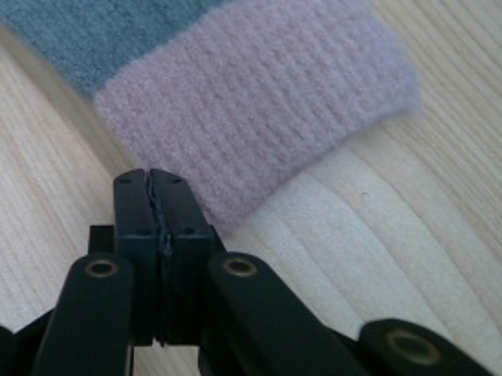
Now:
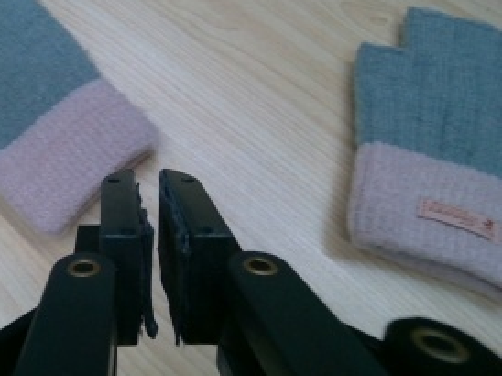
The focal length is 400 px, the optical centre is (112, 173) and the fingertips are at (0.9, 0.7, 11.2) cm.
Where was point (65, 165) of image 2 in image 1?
[250, 115]
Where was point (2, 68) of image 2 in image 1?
out of view
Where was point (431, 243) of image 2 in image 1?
out of view
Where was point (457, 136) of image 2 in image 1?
out of view
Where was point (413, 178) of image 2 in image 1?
out of view
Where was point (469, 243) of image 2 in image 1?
out of view
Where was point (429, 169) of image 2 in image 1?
out of view
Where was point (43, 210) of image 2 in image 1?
[204, 191]
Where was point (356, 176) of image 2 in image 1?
out of view
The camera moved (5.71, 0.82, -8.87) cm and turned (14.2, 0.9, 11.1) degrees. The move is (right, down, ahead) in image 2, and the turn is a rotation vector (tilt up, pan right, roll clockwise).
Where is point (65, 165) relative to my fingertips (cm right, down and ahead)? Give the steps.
Match in image 1: (250, 115)
Lens distortion: small
With the camera's turn undone = (250, 115) rotated by (-14.2, -0.9, -11.1) degrees = (237, 190)
Disparity in x = 237 − 65 = 172 px
Pixels from centre = 237 − 112 = 125 px
Depth = (focal length × move right − pixels from centre × move ahead) / disparity = (400 × 5.71 − 125 × (-8.87)) / 172 = (2284 − (-1108.75)) / 172 = 3392.75 / 172 = 19.7 cm
Right of the camera = (x − centre x) × depth / focal length = (65 − 112) × 19.7 / 400 = -2.3 cm
Down from the camera = (y − centre y) × depth / focal length = (165 − 173) × 19.7 / 400 = -0.4 cm
Offset = (right, down, depth) − fingertips = (-2.3, -0.4, 19.7) − (0.9, 0.7, 11.2) = (-3.2, -1.1, 8.5) cm
Would closing now pinch that exact spot? no
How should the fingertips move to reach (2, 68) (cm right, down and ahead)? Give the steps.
Match in image 1: out of view, so can't triangulate
Depth ≈ 22.7 cm
Right of the camera = (x − centre x) × depth / focal length = (2 − 112) × 22.7 / 400 = -6.2 cm
Down from the camera = (y − centre y) × depth / focal length = (68 − 173) × 22.7 / 400 = -6.0 cm
Offset = (right, down, depth) − fingertips = (-6.2, -6.0, 22.7) − (0.9, 0.7, 11.2) = (-7.1, -6.7, 11.5) cm
Would closing now pinch that exact spot? no
